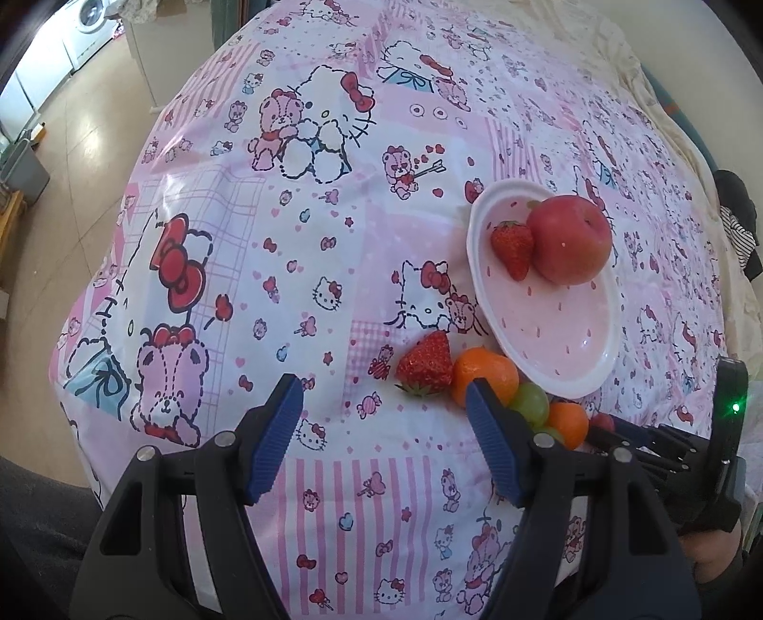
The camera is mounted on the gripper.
Input: Roughly where is the red apple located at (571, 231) relative to the camera, in cm? Use x right, y forward, z up for the axes and give x, y, z.
Output: 14.7, 19.1, 5.8
